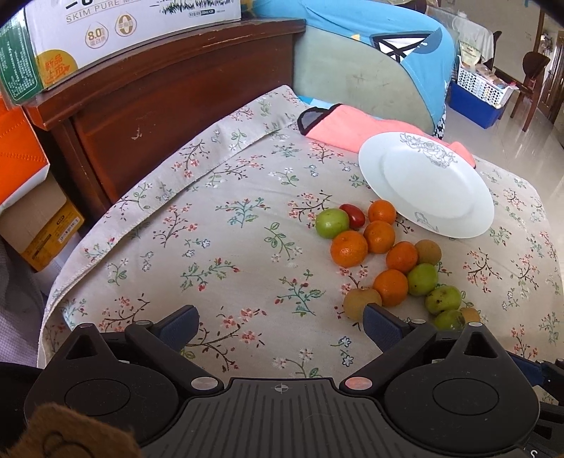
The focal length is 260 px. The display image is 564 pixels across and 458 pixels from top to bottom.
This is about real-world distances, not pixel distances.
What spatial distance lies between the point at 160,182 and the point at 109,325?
0.171 meters

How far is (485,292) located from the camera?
0.216m

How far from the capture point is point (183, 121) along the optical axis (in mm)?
307

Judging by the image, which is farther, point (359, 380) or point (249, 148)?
point (249, 148)

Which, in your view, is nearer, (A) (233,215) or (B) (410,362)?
(B) (410,362)

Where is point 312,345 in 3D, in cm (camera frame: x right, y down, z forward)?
(2.3, 8.0, 19.4)

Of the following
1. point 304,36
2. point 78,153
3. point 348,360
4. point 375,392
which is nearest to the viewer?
point 375,392

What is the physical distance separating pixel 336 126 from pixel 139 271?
0.329 metres

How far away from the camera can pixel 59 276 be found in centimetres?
20.0

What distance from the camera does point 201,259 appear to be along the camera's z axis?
24.3 centimetres

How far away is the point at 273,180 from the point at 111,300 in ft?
0.739

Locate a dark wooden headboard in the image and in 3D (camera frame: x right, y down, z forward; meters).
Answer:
(169, 95), at (-0.139, -0.183, 0.266)

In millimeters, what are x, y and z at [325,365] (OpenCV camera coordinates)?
(33, 92, 184)

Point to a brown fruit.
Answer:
[361, 302]

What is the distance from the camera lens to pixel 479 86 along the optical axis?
1.105 meters

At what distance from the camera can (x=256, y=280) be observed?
231 millimetres

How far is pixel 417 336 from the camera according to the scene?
8.3 centimetres

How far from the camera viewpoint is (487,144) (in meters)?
1.135

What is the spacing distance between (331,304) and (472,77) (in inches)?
73.15
